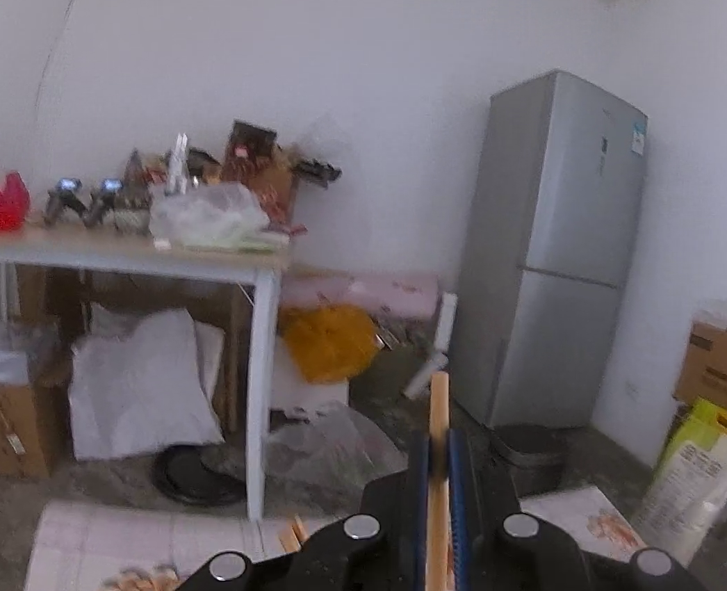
I'd like the distance from the camera to the spot at pixel <591, 117>. -> I'd say 1.52 m.
How much farther into the scene does the spot at pixel <336, 110> lie than the spot at pixel <566, 233>? -> It's 0.32 m deeper.
Let me know the depth of the spot at pixel <516, 555>. -> Looks like 0.07 m.
So how far away from us is the spot at pixel <598, 302> in this picture? -> 1.69 m, roughly.
how much deeper in the frame is the spot at pixel <720, 131> than the spot at pixel <105, 535> -> My estimate is 0.89 m.
If I drew a straight line from the spot at pixel <598, 302> to the spot at pixel <336, 110>, how long would it be? -> About 1.50 m apart.
